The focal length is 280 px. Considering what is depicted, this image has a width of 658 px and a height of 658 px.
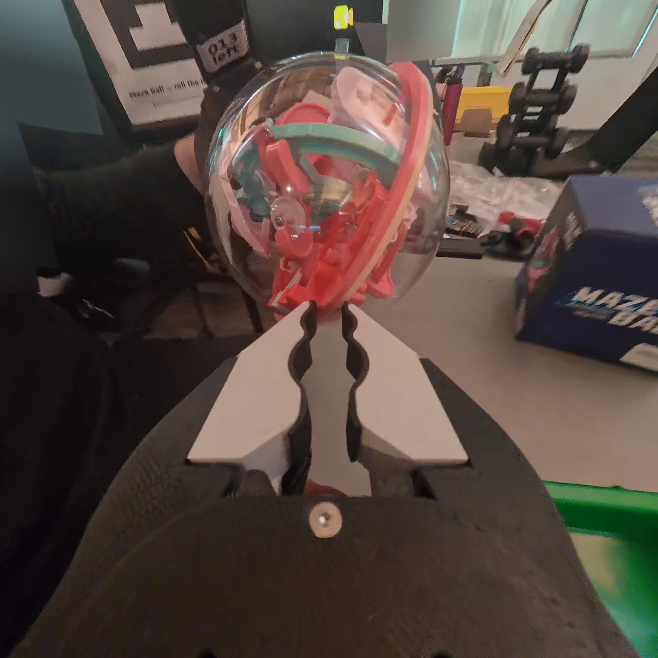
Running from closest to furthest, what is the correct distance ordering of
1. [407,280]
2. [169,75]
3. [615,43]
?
[407,280], [169,75], [615,43]

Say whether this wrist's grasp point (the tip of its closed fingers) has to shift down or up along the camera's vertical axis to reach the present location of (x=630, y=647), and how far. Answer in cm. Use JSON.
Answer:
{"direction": "down", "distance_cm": 6.1}

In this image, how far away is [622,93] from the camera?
3.44 meters

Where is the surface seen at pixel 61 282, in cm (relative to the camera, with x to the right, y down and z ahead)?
(-38.0, -6.6, 39.2)

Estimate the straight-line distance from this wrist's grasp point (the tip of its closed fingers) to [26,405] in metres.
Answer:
0.25

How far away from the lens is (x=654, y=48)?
3.15 metres

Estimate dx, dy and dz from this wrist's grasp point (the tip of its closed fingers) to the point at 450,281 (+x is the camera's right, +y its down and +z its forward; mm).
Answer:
(216, -70, 341)

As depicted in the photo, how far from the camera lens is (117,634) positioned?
1.48 inches

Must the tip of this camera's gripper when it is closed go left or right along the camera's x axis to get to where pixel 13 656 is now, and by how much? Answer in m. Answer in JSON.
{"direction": "left", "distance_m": 0.045}

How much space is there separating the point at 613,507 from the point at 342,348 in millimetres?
290

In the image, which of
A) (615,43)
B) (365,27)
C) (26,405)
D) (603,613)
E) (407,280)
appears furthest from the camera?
(615,43)

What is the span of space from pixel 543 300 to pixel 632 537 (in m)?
0.23

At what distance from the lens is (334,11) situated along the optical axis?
2423mm

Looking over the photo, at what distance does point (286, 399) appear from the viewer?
7.8 cm

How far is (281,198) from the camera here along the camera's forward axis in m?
0.13

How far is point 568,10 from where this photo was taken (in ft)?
10.23

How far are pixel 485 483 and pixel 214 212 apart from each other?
0.16 meters

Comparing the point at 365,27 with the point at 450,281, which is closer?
the point at 450,281

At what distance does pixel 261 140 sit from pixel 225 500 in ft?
0.46

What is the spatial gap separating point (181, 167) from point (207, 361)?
0.796 ft

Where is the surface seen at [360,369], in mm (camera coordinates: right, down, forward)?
(12, 15, 100)

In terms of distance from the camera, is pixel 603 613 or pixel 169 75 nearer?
pixel 603 613

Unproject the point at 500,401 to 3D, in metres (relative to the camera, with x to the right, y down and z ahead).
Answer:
(0.202, 0.085, 0.325)

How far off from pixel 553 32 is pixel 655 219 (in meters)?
5.06

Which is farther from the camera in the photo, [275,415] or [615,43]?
[615,43]

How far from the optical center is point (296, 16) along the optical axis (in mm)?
2506

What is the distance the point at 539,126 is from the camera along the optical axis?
0.84m
